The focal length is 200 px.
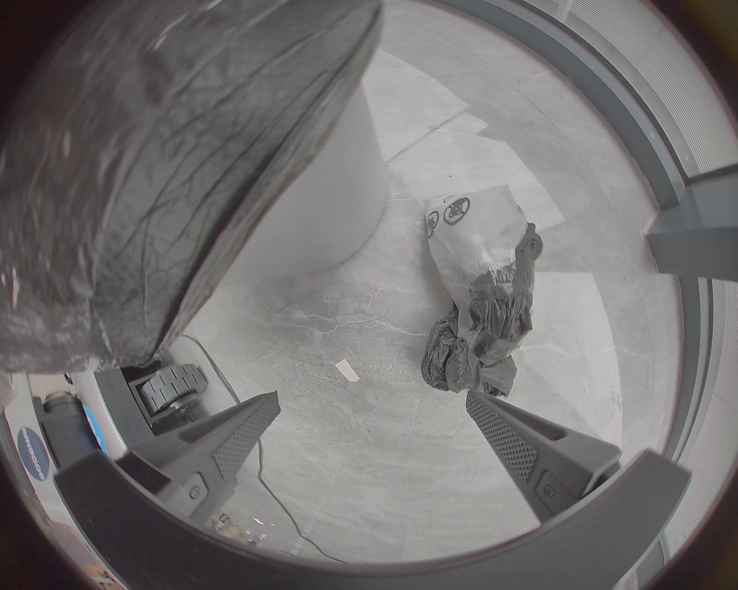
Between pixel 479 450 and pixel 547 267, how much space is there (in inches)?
9.35

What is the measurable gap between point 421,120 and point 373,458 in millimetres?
434

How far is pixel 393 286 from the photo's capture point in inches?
8.43

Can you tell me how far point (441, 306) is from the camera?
8.00 inches

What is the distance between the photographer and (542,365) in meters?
0.180

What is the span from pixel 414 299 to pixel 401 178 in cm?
13.3

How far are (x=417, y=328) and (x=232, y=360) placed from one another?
0.291 metres

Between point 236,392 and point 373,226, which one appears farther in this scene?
point 236,392

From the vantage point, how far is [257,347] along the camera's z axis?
26.0cm

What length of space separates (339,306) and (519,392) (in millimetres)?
239

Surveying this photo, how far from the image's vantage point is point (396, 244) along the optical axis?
20.7 cm

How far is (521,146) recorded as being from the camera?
0.148 meters

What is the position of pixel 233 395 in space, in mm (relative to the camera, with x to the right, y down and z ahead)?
(-243, 177, 293)

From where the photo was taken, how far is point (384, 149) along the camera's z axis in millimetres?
195

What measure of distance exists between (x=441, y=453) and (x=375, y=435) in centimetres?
9.2

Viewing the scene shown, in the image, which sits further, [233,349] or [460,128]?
[233,349]

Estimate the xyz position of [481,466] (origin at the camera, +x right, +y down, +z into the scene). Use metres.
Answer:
(0.154, 0.232, 0.199)

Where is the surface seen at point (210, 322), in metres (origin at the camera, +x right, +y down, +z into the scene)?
(-0.269, 0.044, 0.282)

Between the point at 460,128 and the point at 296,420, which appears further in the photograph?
the point at 296,420

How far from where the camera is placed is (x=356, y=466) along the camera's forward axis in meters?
0.246

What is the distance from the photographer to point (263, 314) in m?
0.252
